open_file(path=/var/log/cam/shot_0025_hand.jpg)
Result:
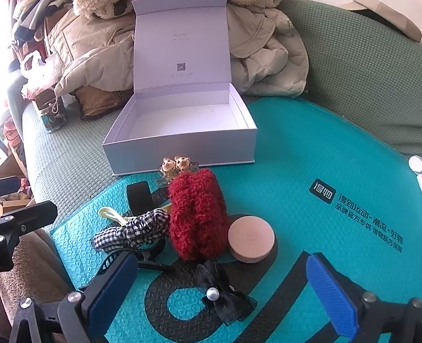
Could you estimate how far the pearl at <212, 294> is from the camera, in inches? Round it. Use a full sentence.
The distance between the camera and the pearl at <212, 294> comes out to 6 in.

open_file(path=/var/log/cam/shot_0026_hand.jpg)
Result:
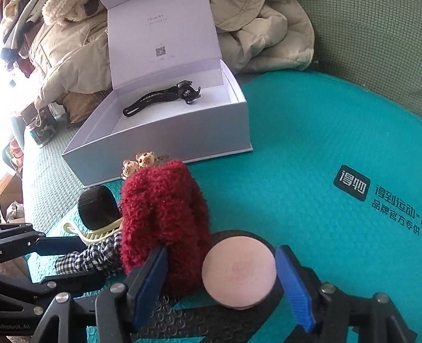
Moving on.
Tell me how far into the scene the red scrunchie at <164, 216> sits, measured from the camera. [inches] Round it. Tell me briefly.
The red scrunchie at <164, 216> sits 5 in from the camera.

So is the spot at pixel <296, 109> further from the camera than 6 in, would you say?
yes

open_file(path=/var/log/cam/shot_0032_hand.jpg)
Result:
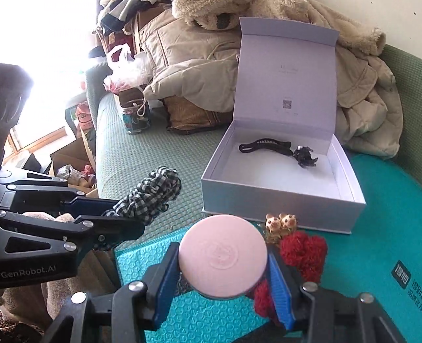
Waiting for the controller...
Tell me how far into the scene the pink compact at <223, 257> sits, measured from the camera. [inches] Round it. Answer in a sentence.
In this image, the depth of the pink compact at <223, 257> is roughly 4 in.

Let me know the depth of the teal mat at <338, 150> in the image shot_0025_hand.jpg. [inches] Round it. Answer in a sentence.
The camera sees the teal mat at <338, 150> in the image shot_0025_hand.jpg at a depth of 14 in.

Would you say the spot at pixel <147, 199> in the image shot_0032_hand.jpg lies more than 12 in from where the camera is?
no

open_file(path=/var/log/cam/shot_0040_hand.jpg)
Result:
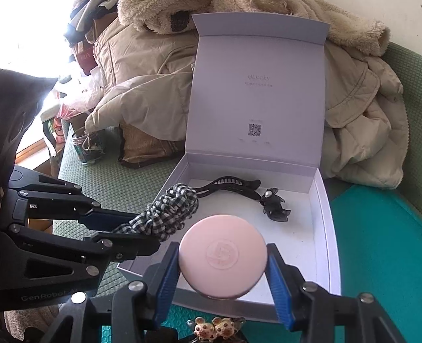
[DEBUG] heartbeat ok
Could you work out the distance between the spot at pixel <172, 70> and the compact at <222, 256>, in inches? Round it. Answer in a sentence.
The spot at pixel <172, 70> and the compact at <222, 256> are 14 in apart.

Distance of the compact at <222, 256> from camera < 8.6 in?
yes

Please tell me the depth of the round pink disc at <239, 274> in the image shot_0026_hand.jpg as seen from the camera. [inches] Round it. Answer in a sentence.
The photo places the round pink disc at <239, 274> in the image shot_0026_hand.jpg at a depth of 5 in.

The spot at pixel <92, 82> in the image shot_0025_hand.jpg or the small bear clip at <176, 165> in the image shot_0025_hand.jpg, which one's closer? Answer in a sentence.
Of the small bear clip at <176, 165> in the image shot_0025_hand.jpg and the spot at pixel <92, 82> in the image shot_0025_hand.jpg, the one in front from the camera's view is the small bear clip at <176, 165> in the image shot_0025_hand.jpg.

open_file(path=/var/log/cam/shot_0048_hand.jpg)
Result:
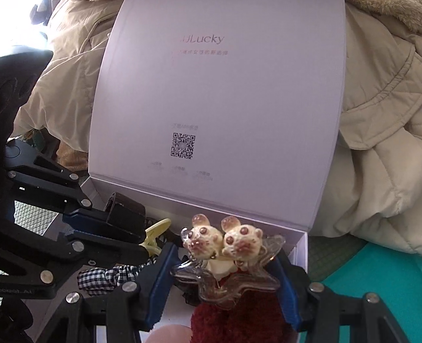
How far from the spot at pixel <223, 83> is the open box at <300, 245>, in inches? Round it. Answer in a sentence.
The direct distance between the open box at <300, 245> and the spot at pixel <223, 83> works out to 5 in.

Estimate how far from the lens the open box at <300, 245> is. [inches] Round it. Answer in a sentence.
The estimated depth of the open box at <300, 245> from the camera is 5 in.

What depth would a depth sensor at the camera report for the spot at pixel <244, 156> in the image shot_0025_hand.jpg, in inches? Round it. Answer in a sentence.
The camera sees the spot at pixel <244, 156> in the image shot_0025_hand.jpg at a depth of 12 in.

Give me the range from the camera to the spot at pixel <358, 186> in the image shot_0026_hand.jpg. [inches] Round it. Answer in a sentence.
As far as I can tell, the spot at pixel <358, 186> in the image shot_0026_hand.jpg is 7 in from the camera.

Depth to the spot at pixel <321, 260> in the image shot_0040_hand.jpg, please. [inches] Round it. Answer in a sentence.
The camera is separated from the spot at pixel <321, 260> in the image shot_0040_hand.jpg by 8 in.

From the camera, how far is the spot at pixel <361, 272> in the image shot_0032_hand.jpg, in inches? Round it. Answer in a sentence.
The spot at pixel <361, 272> in the image shot_0032_hand.jpg appears at a camera distance of 7 in.

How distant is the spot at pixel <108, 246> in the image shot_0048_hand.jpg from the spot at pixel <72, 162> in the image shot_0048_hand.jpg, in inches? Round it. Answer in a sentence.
The spot at pixel <72, 162> in the image shot_0048_hand.jpg and the spot at pixel <108, 246> in the image shot_0048_hand.jpg sit about 9 in from each other.

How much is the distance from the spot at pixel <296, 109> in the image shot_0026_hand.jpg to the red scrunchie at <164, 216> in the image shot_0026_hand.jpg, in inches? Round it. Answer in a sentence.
The actual distance between the spot at pixel <296, 109> in the image shot_0026_hand.jpg and the red scrunchie at <164, 216> in the image shot_0026_hand.jpg is close to 10 in.

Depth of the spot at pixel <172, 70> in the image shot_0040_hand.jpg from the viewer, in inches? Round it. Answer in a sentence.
The estimated depth of the spot at pixel <172, 70> in the image shot_0040_hand.jpg from the camera is 14 in.

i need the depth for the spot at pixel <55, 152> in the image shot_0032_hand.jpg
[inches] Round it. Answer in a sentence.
In camera coordinates, the spot at pixel <55, 152> in the image shot_0032_hand.jpg has a depth of 29 in.

